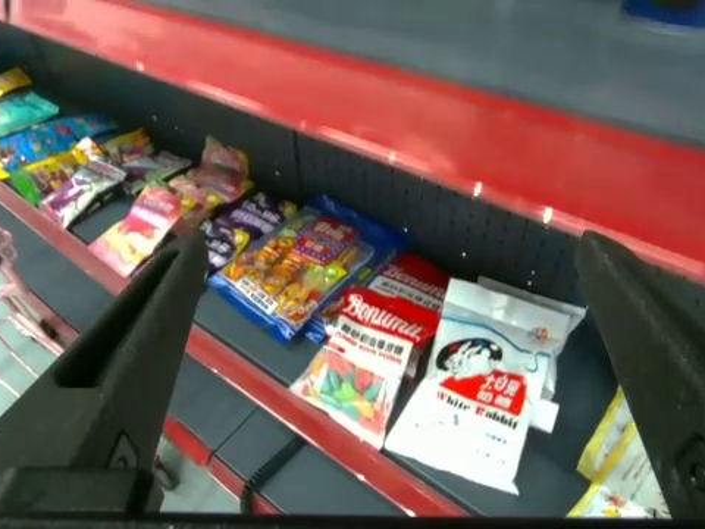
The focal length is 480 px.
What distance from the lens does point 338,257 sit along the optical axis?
0.68 m

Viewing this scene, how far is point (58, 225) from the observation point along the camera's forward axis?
2.665ft

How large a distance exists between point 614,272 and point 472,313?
0.49m

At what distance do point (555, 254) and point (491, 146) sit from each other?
435 mm

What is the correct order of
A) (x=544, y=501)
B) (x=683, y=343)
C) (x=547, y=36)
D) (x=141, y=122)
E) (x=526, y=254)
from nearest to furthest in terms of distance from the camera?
(x=683, y=343), (x=547, y=36), (x=544, y=501), (x=526, y=254), (x=141, y=122)

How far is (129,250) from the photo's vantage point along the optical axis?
0.75m

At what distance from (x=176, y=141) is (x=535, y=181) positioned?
0.92 meters

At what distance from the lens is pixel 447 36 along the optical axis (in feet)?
0.84

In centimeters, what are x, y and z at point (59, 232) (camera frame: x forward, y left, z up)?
(81.0, 48.7, 5.3)

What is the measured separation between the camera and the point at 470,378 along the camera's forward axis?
535mm

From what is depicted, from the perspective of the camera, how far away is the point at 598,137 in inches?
7.17

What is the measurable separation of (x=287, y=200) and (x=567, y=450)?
570 millimetres

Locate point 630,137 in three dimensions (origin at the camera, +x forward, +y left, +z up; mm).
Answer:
(177, -102, 47)

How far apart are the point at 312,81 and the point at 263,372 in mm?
430

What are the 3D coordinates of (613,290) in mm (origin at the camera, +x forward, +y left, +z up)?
(110, -59, -6)

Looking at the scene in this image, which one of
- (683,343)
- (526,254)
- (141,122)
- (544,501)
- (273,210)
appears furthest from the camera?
(141,122)

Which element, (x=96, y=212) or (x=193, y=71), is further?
(x=96, y=212)

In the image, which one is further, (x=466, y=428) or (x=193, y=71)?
(x=466, y=428)

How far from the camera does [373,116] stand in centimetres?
23.3

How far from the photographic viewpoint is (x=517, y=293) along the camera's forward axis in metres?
0.62

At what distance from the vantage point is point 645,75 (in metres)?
0.21

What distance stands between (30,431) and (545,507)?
0.51 metres
